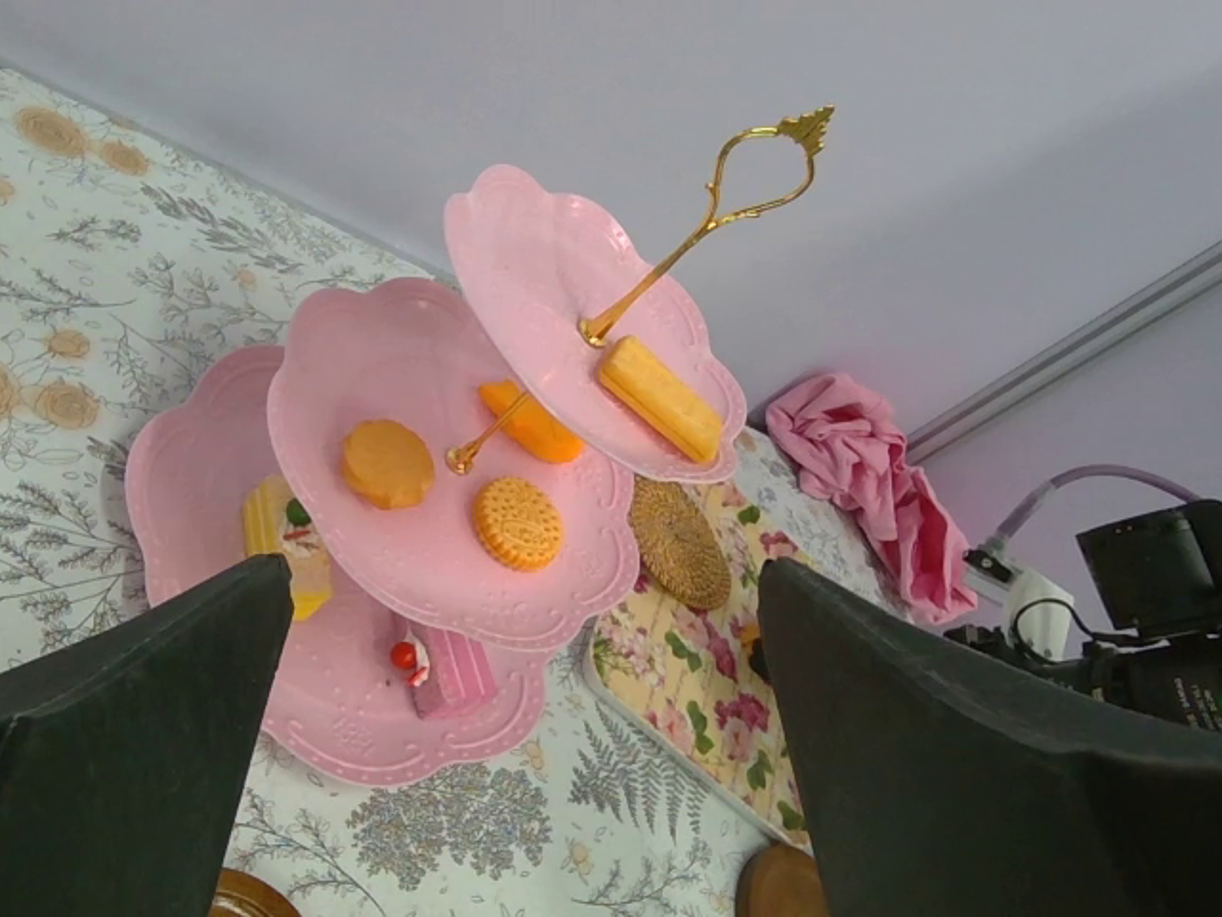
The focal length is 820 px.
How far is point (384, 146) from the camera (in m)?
0.597
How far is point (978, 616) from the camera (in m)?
0.885
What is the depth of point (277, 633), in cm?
14.5
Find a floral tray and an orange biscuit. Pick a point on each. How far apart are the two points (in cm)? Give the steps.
Floral tray: at (671, 673), depth ≈ 57.0 cm
Orange biscuit: at (518, 533), depth ≈ 38.0 cm
Difference in the image plane ≈ 15.2 cm
Depth difference = 57.0 - 38.0 = 19.0 cm
Straight-line distance = √(difference in the image plane² + depth difference²) = √(15.2² + 19.0²) = 24.3 cm
